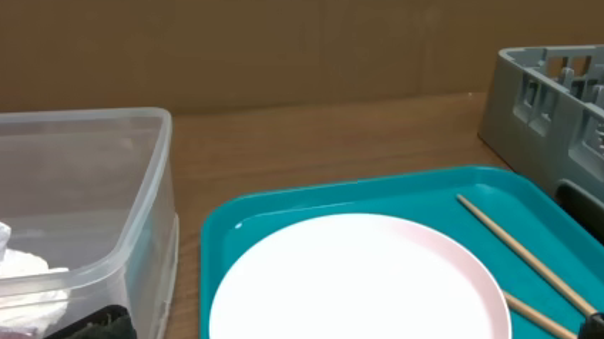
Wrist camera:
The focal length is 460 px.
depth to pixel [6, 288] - 20.7 cm
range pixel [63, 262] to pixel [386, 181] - 27.3 cm
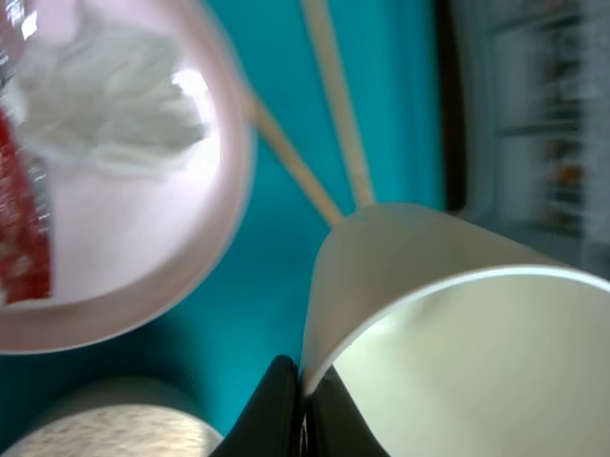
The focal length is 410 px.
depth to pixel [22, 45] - 16.4 cm
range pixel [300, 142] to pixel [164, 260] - 9.1 cm
